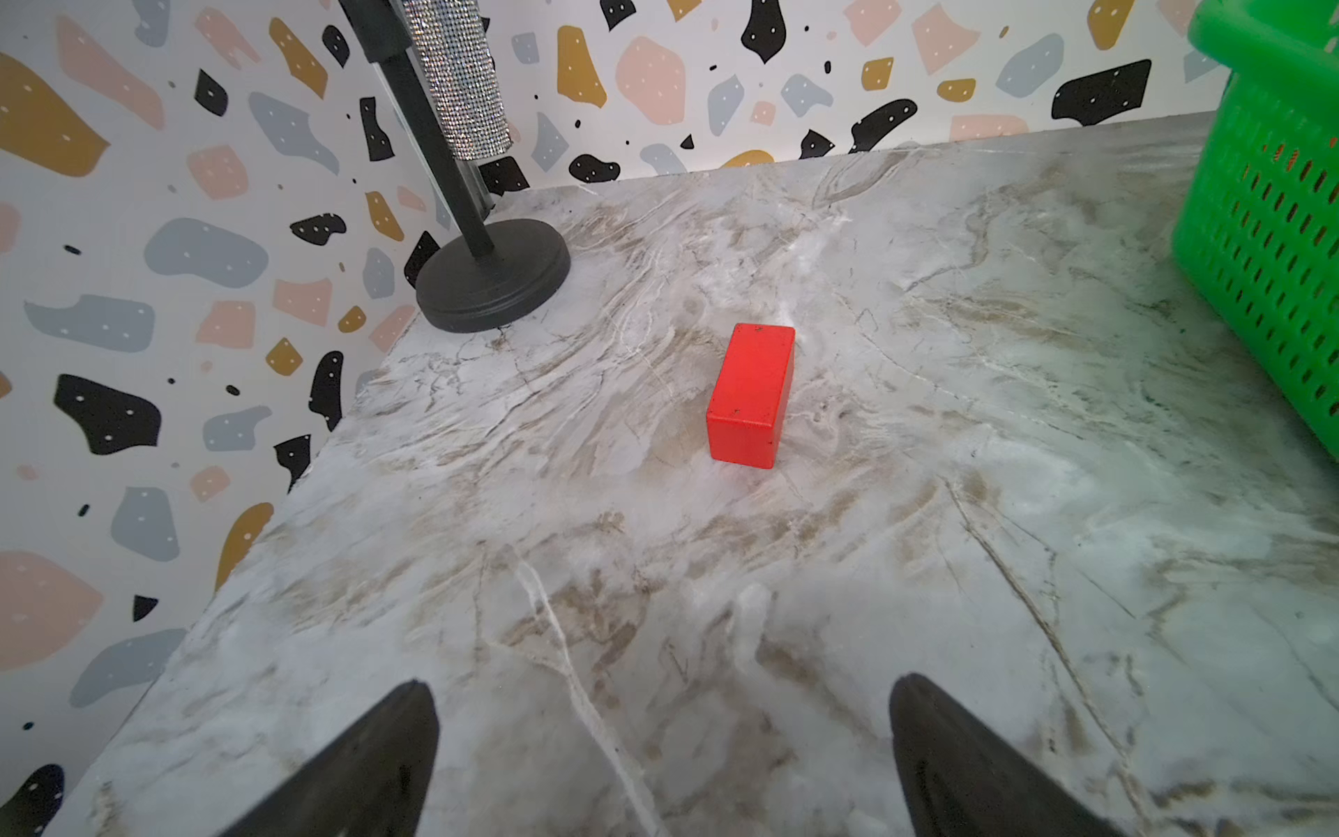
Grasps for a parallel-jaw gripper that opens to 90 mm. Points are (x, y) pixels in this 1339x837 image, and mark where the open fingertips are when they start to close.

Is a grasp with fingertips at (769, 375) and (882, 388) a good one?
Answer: No

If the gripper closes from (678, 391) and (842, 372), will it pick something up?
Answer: Yes

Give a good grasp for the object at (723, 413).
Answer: [[703, 398], [810, 414]]

